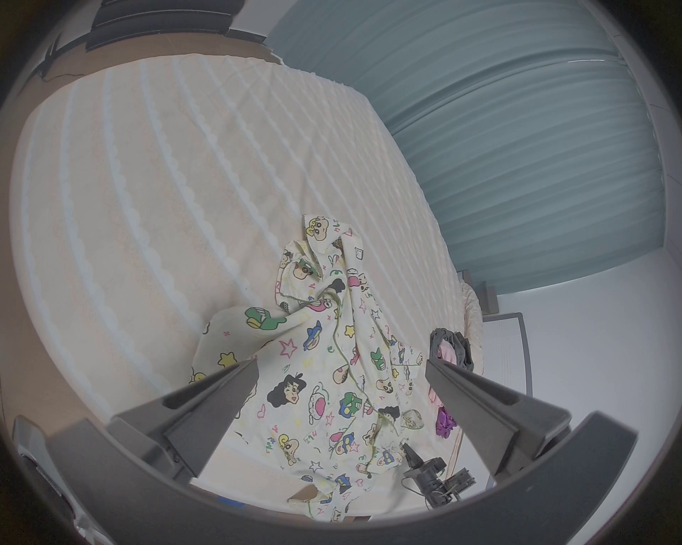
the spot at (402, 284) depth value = 54 cm
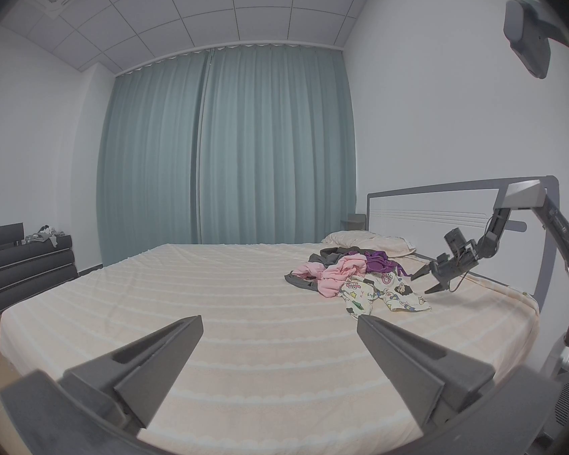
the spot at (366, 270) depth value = 62 cm
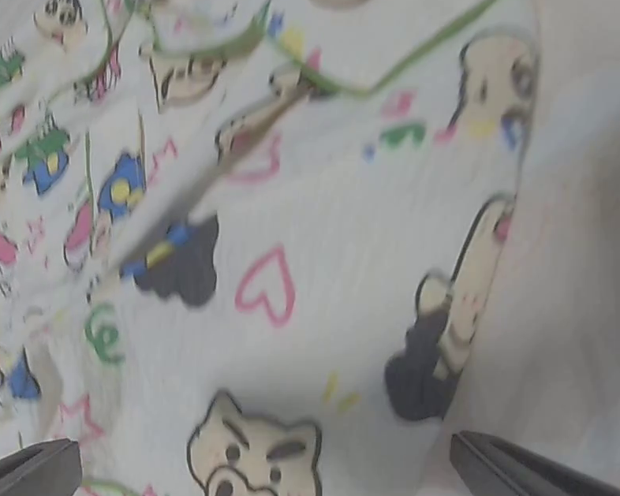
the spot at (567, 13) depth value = 10 cm
